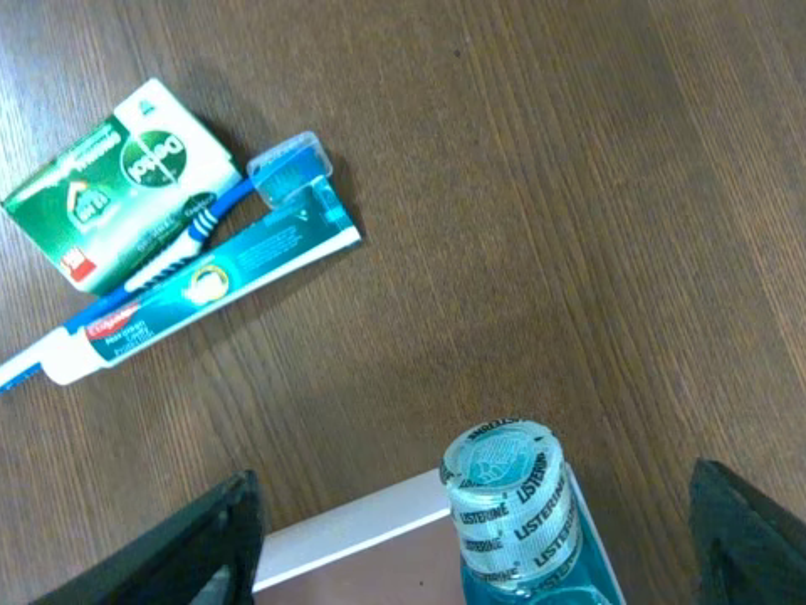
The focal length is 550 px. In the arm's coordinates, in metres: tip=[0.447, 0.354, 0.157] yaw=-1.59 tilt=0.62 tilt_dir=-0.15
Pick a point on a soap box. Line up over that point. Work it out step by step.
Soap box: at (103, 207)
Spot straight below the gripper: (440, 472)
Gap right in the picture: about -0.140 m
Gap up in the picture: about 0.098 m
Picture right, in the arm's axes = (cos(yaw), sin(yaw)) = (cos(-1.59), sin(-1.59)) = (-0.019, -1.000)
Picture up, in the arm's axes = (-sin(yaw), cos(yaw)) = (1.000, -0.019)
Move = gap right * picture right + gap up * picture up = -0.140 * (-0.019, -1.000) + 0.098 * (1.000, -0.019) = (0.101, 0.138) m
Target = tip + move = (0.447, 0.354) + (0.101, 0.138) = (0.548, 0.492) m
Distance to move = sqrt(0.101^2 + 0.138^2) = 0.171 m
Lined up already (within 0.02 m)? 0.171 >= 0.02, so no
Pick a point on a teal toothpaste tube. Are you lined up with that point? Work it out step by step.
Teal toothpaste tube: at (309, 229)
Spot straight below the gripper: (440, 472)
Gap right in the picture: about -0.055 m
Gap up in the picture: about 0.096 m
Picture right, in the arm's axes = (cos(yaw), sin(yaw)) = (cos(-1.59), sin(-1.59)) = (-0.019, -1.000)
Picture up, in the arm's axes = (-sin(yaw), cos(yaw)) = (1.000, -0.019)
Move = gap right * picture right + gap up * picture up = -0.055 * (-0.019, -1.000) + 0.096 * (1.000, -0.019) = (0.097, 0.053) m
Target = tip + move = (0.447, 0.354) + (0.097, 0.053) = (0.544, 0.407) m
Distance to move = sqrt(0.097^2 + 0.053^2) = 0.111 m
Lined up (within 0.02 m)? 0.111 >= 0.02, so no
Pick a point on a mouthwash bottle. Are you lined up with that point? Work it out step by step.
Mouthwash bottle: at (536, 562)
Spot straight below the gripper: (440, 472)
Gap right in the picture: about 0.023 m
Gap up in the picture: about -0.022 m
Picture right, in the arm's axes = (cos(yaw), sin(yaw)) = (cos(-1.59), sin(-1.59)) = (-0.019, -1.000)
Picture up, in the arm's axes = (-sin(yaw), cos(yaw)) = (1.000, -0.019)
Move = gap right * picture right + gap up * picture up = 0.023 * (-0.019, -1.000) + (-0.022) * (1.000, -0.019) = (-0.022, -0.023) m
Target = tip + move = (0.447, 0.354) + (-0.022, -0.023) = (0.425, 0.331) m
Distance to move = sqrt((-0.022)^2 + (-0.023)^2) = 0.032 m
Lined up (within 0.02 m)? 0.032 >= 0.02, so no
